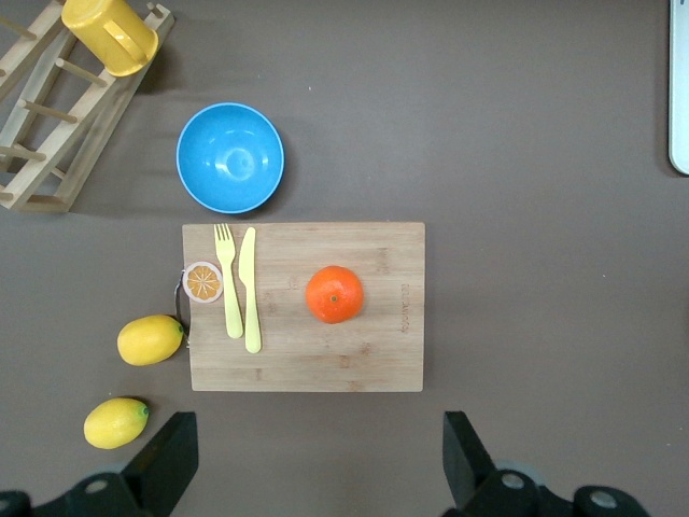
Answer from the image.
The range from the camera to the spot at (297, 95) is fifty-six centimetres.
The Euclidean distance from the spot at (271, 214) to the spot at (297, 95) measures sixteen centimetres.
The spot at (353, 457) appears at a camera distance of sixty-one centimetres.
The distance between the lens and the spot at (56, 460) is sixty-two centimetres.
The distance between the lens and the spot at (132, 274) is fifty-nine centimetres.
